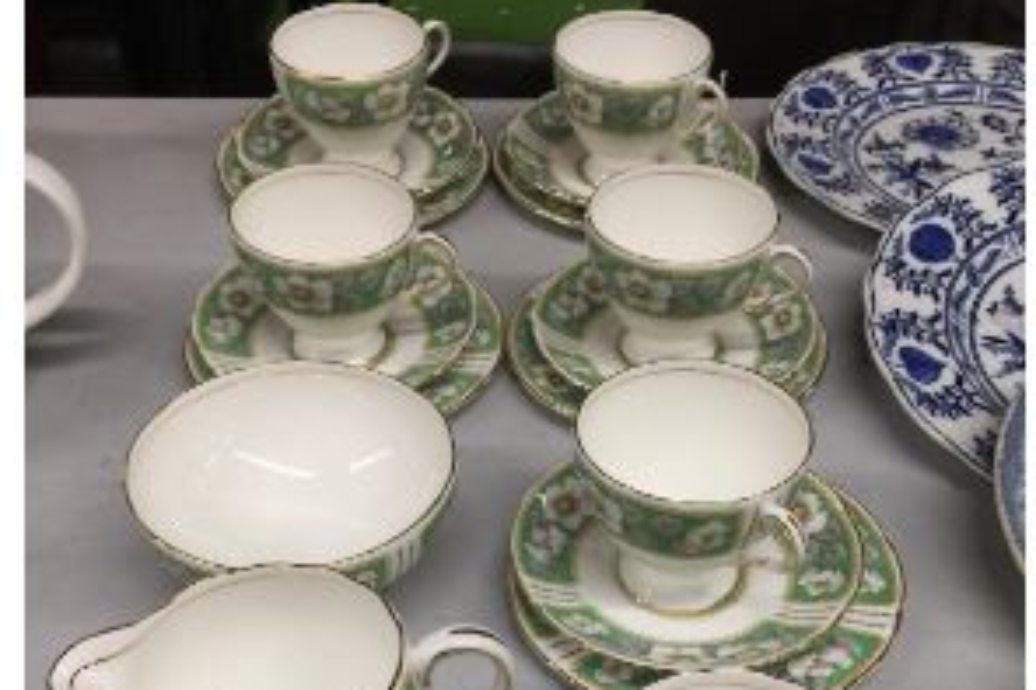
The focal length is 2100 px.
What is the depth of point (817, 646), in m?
0.771
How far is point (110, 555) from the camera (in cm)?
83.1
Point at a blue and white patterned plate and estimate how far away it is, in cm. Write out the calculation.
Position in the image: (953, 309)
Edge pixels: (946, 446), (964, 176)
Size in pixels = sqrt((964 - 946)**2 + (446 - 176)**2) = 271 px
True size ~ 11.8 cm
Distance = focal length * true size / size in pixels = 2100 * 11.8 / 271 = 91.4 cm
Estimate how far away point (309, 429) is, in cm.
84.7
